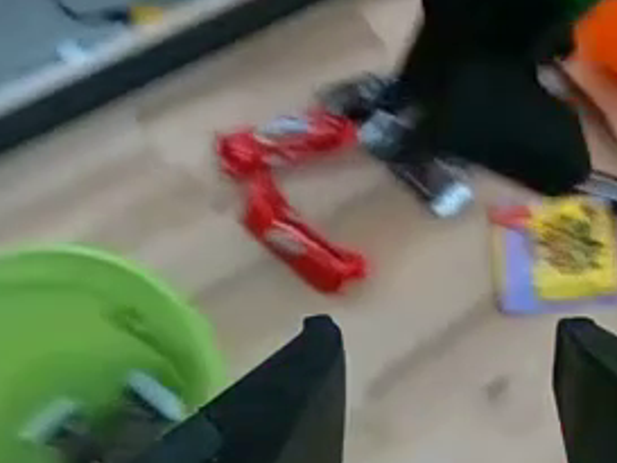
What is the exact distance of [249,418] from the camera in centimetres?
7.4

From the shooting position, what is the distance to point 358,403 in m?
0.419

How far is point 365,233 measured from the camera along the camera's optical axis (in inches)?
17.91

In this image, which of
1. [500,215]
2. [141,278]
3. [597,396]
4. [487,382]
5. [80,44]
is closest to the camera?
[597,396]

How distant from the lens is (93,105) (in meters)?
0.467

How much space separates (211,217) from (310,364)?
36.8 cm

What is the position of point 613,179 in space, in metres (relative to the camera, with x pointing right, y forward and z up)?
(0.207, 0.478, 0.035)

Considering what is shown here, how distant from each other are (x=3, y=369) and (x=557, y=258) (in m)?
0.319

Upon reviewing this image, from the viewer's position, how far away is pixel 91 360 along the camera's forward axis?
395 mm

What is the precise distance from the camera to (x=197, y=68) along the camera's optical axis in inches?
19.12

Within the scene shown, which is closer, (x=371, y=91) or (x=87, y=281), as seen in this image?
(x=87, y=281)

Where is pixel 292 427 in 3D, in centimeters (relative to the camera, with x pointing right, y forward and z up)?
(-0.1, 7.2, -1.9)

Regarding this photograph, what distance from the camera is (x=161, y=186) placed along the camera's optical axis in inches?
17.93

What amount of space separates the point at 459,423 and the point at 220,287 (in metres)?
0.160

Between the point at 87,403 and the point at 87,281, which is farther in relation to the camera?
the point at 87,403

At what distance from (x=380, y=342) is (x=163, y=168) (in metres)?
0.169

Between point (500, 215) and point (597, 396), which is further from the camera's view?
point (500, 215)

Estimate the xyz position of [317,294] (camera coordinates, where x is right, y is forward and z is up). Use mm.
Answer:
(7, 439, -38)

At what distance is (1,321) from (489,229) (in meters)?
0.283

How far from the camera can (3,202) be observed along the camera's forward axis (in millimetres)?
445

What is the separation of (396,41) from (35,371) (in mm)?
309

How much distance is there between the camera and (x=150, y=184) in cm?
45.6

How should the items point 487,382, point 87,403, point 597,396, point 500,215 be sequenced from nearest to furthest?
point 597,396 < point 87,403 < point 487,382 < point 500,215
